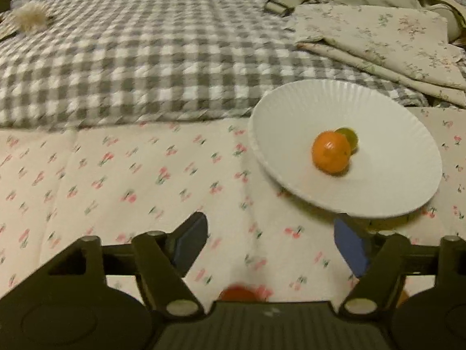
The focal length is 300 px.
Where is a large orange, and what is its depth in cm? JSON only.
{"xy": [330, 150], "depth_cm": 29.5}
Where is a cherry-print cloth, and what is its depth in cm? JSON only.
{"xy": [27, 194], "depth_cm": 24.4}
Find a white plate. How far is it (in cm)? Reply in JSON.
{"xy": [393, 175], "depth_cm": 31.0}
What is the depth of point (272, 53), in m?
0.40
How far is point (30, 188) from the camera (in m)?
0.25
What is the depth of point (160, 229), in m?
0.25
